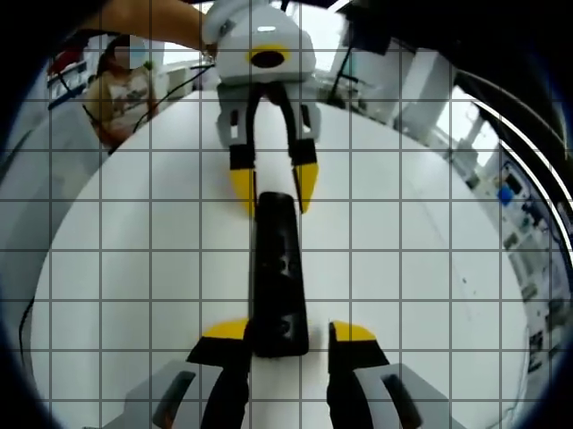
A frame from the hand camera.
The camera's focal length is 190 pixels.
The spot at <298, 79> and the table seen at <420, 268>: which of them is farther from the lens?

The table seen at <420, 268>

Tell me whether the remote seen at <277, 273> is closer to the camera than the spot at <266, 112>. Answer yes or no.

Yes

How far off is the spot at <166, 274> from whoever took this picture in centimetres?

About 13.0 centimetres

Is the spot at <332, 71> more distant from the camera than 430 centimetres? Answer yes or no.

No

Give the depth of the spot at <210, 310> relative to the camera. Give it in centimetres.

About 12.3 centimetres

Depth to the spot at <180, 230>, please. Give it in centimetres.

About 15.8 centimetres

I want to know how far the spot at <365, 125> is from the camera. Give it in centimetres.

About 53.2 centimetres

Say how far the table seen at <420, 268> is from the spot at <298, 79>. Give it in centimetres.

About 24.9 centimetres

